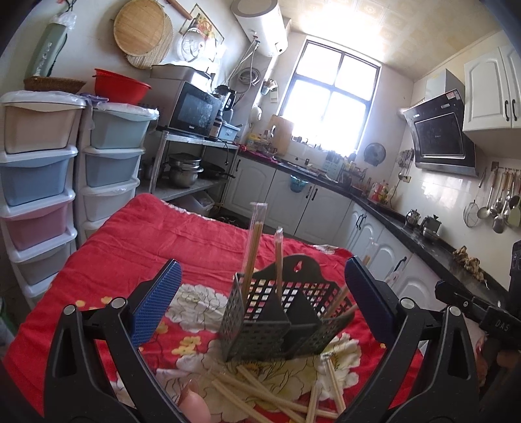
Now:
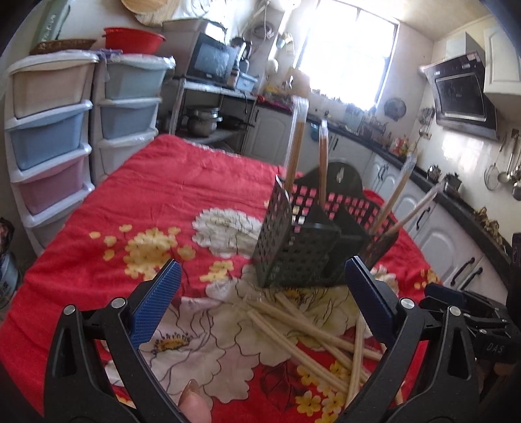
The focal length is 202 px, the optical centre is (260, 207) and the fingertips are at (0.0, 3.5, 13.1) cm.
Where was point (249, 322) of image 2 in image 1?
[213, 389]
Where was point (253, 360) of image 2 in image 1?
[216, 418]
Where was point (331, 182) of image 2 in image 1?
[288, 274]
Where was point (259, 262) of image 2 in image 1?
[223, 338]
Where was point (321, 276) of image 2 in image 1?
[281, 349]
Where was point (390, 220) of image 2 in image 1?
[347, 301]
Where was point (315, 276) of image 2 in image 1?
[273, 351]
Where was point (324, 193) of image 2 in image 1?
[280, 287]
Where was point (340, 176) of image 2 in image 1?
[298, 268]
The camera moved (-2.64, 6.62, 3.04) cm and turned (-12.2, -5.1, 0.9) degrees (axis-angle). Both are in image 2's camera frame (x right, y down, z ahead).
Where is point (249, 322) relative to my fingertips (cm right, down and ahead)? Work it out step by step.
Match in image 1: (213, 389)
Lens distortion: too large to triangulate
Estimated depth ≈ 18.7 cm
Right of the camera ≈ -1.2 cm
Down from the camera ≈ 12.2 cm
Offset = (right, down, depth) − fingertips = (-1.2, 12.2, 18.7) − (0.0, 3.5, 13.1) = (-1.2, 8.7, 5.6) cm
Would the fingertips close on that exact spot? no
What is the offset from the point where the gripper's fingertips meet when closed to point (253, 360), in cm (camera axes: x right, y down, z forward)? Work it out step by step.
Match in image 1: (216, 418)
Lens distortion: too large to triangulate
Estimated depth ≈ 15.0 cm
Right of the camera ≈ -0.6 cm
Down from the camera ≈ 14.5 cm
Offset = (right, down, depth) − fingertips = (-0.6, 14.5, 15.0) − (0.0, 3.5, 13.1) = (-0.6, 11.0, 1.9) cm
Would the fingertips close on that exact spot? no
